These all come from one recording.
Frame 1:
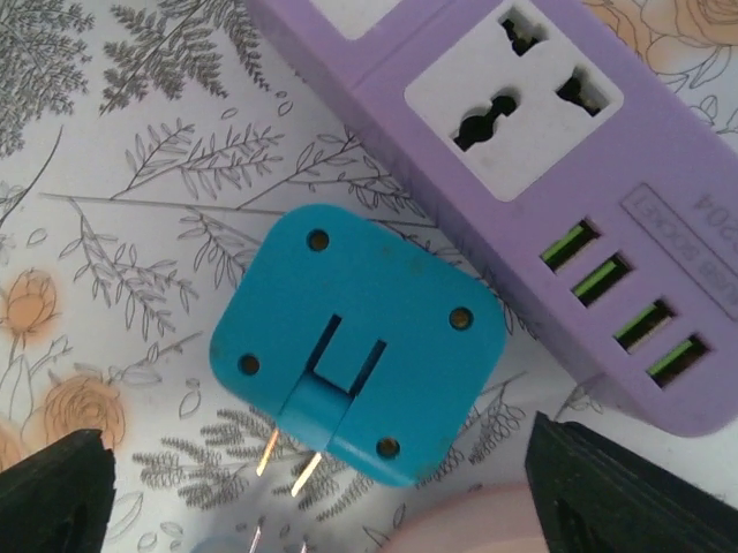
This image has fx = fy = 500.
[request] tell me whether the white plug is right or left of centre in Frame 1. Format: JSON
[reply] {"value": "right"}
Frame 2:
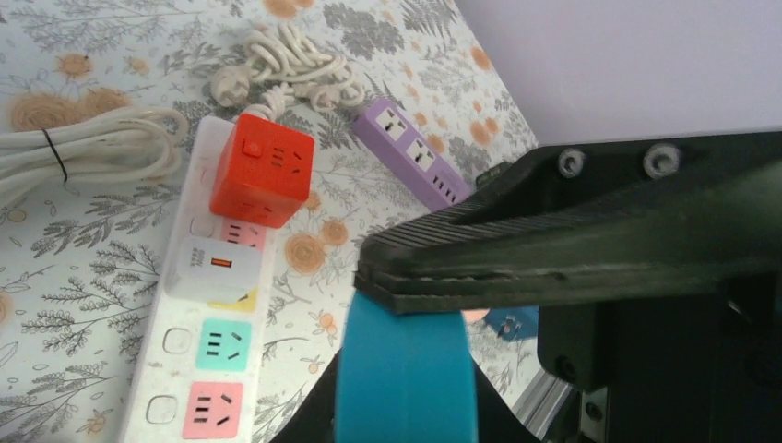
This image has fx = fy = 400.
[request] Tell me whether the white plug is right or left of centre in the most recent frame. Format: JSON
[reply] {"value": "left"}
